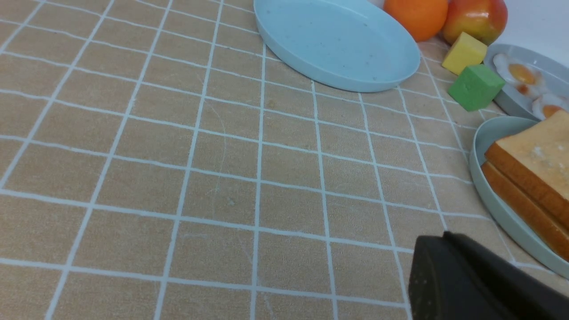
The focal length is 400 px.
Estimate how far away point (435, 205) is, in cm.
31.3
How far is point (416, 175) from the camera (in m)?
0.33
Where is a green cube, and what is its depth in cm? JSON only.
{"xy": [477, 86], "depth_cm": 41.7}
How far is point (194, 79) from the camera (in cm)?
33.2
